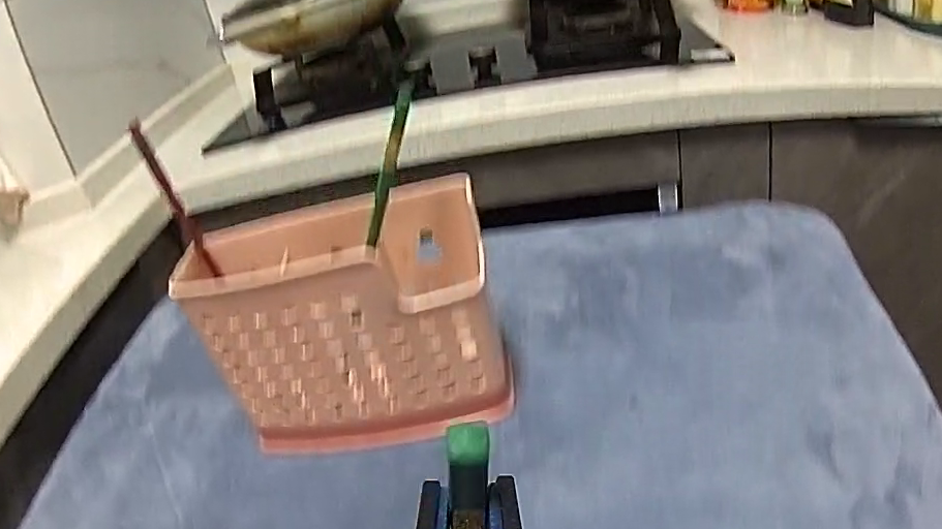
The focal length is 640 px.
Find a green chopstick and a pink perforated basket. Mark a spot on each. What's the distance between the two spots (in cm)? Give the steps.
Green chopstick: at (383, 192), depth ≈ 36.4 cm
Pink perforated basket: at (337, 342), depth ≈ 37.2 cm
Offset across the image ≈ 9.1 cm
Depth offset = 37.2 - 36.4 = 0.8 cm
Distance = √(offset across the image² + depth offset²) = √(9.1² + 0.8²) = 9.1 cm
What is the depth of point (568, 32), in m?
0.884
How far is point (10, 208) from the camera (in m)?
0.790
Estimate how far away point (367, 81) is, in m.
0.921
